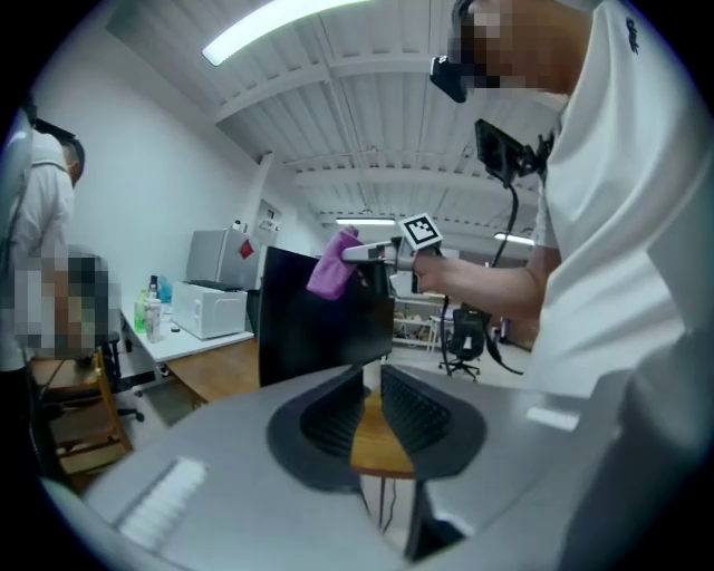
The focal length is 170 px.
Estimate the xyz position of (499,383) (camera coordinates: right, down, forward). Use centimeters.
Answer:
(176.6, 127.9, 162.3)

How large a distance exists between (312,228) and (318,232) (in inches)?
11.23

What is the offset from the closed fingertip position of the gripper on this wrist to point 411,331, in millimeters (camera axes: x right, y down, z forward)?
(1031, 959, 3289)

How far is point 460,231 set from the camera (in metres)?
3.110

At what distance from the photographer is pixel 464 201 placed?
2.378m

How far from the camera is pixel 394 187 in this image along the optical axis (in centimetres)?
241.7

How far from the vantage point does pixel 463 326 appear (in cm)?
207.7

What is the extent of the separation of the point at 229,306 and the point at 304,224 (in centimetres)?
264.5

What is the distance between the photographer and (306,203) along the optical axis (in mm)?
3020

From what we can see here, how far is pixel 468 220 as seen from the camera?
2.944 meters

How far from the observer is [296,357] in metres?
0.359

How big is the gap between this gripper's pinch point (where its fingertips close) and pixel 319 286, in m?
0.191

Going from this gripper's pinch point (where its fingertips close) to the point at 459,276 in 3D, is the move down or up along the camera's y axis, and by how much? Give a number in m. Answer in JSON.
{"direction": "up", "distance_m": 0.066}

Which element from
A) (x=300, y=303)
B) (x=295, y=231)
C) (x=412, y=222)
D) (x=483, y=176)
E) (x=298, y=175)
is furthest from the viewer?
(x=295, y=231)

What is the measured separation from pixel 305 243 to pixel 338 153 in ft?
5.982

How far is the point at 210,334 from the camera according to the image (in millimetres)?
650

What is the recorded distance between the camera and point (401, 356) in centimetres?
258.2

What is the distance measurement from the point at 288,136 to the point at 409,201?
6.905 ft

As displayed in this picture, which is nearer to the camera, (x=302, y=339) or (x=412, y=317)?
(x=302, y=339)

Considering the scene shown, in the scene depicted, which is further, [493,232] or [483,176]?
[493,232]

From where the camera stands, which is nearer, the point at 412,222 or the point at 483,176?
the point at 412,222

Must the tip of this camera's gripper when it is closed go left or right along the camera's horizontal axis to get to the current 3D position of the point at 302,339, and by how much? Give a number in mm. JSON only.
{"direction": "left", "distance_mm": 147}

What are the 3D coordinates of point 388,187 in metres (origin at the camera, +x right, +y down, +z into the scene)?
(0.429, -1.519, 2.444)

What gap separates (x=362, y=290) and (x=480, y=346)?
6.987 ft

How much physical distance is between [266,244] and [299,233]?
1.061 meters

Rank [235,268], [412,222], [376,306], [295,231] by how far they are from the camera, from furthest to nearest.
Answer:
[295,231]
[235,268]
[376,306]
[412,222]

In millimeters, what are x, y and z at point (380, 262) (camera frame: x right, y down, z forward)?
(34, -37, 295)
